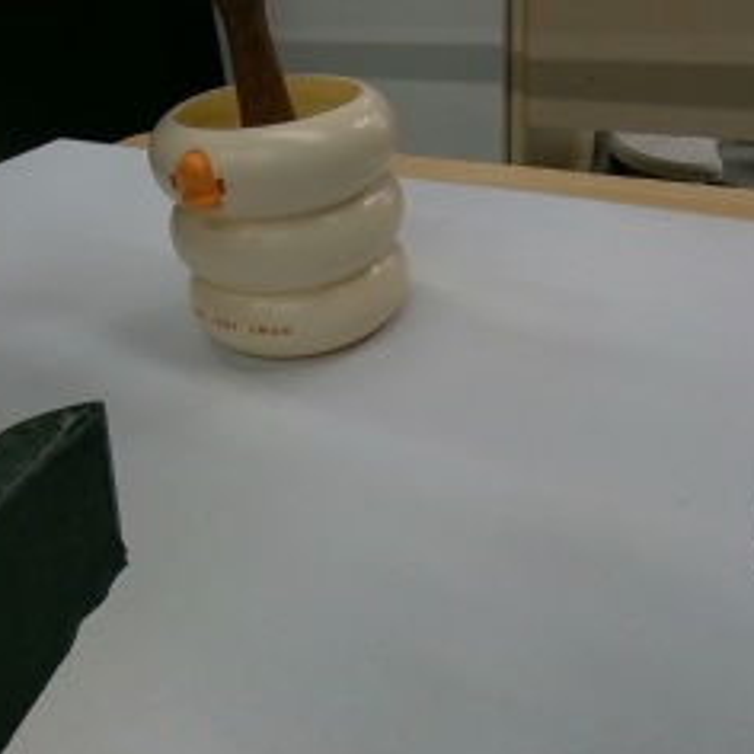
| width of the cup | 98 mm |
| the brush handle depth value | 279 mm |
